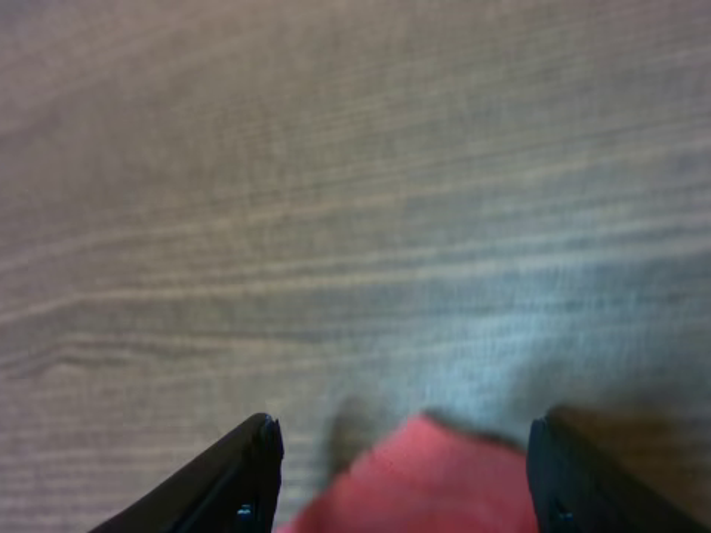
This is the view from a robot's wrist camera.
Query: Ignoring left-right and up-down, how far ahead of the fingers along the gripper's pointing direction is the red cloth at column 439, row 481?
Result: 5 mm
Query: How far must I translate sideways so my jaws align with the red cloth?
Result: Right by 8 mm
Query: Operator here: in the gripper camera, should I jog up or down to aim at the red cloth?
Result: Down
